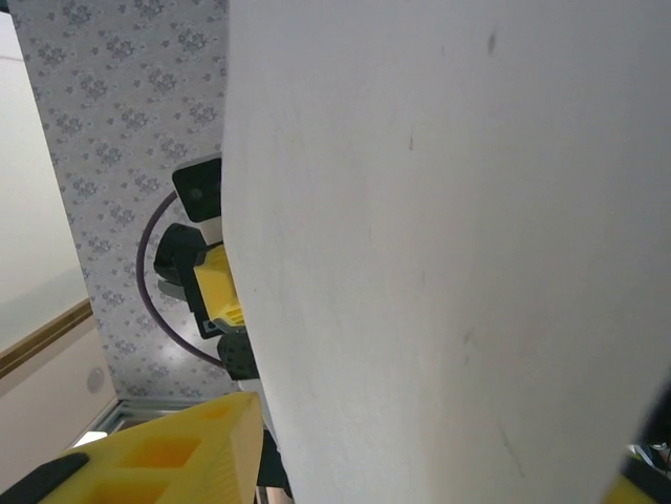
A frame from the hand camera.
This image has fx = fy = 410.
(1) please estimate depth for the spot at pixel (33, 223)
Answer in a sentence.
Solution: I'd estimate 196.6 centimeters.
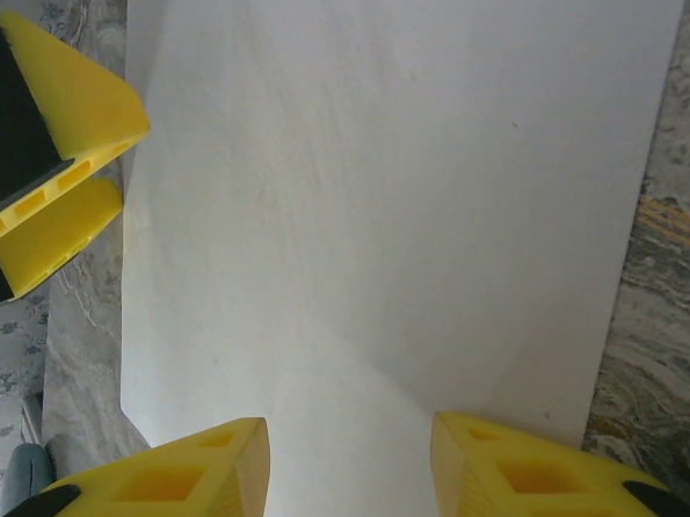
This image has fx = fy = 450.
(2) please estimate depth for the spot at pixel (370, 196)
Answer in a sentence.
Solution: I'd estimate 10.8 centimeters.
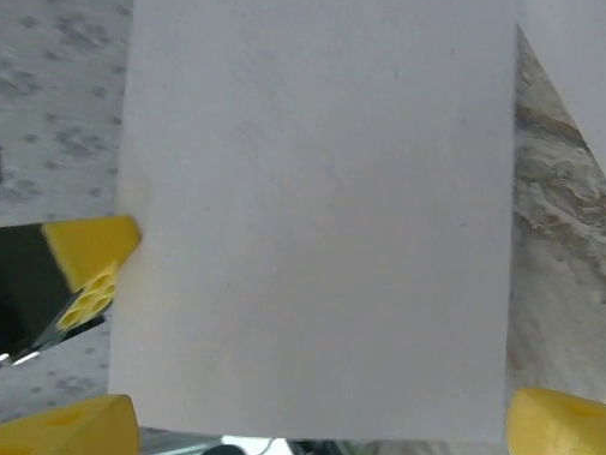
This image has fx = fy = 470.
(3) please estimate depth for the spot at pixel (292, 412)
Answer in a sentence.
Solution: I'd estimate 22.9 centimeters.
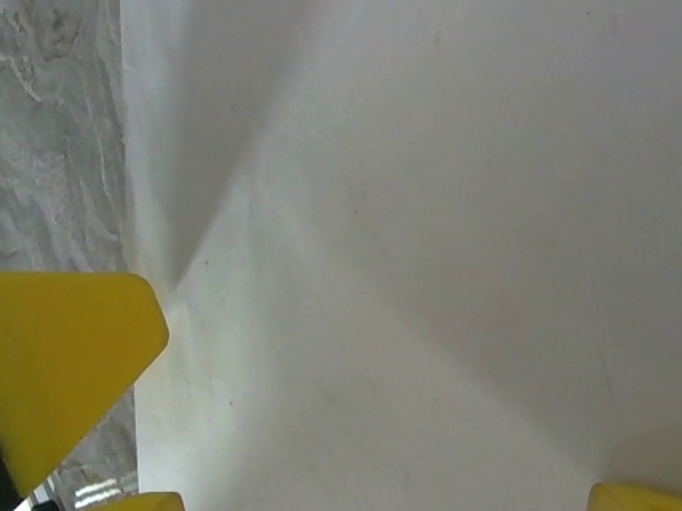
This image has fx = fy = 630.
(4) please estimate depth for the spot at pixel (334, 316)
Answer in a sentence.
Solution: I'd estimate 13.7 centimeters.
